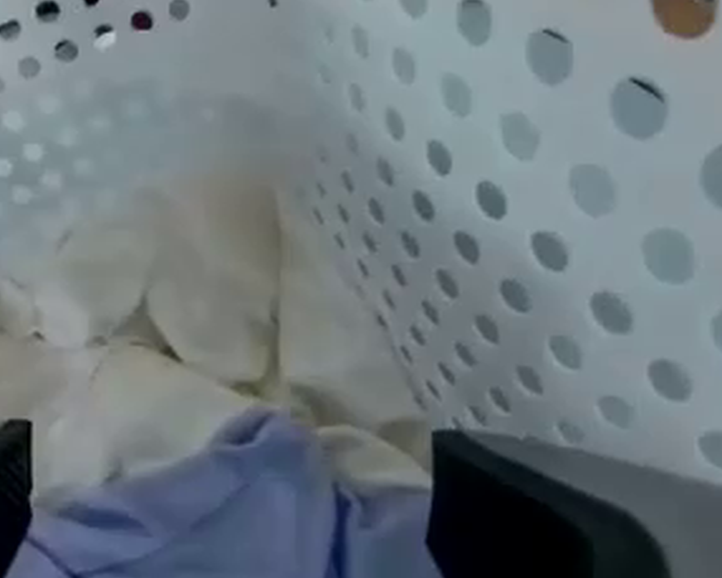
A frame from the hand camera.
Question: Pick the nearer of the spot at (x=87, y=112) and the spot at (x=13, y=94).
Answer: spot at (x=13, y=94)

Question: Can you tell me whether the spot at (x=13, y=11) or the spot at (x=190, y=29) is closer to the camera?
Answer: spot at (x=13, y=11)

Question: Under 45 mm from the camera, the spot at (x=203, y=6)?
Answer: No

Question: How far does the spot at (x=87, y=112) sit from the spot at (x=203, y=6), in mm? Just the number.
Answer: 62

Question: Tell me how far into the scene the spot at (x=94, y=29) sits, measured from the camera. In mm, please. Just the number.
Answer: 92

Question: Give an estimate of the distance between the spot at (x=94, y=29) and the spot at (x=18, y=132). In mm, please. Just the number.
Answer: 51

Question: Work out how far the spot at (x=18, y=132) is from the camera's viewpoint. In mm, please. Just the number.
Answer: 97

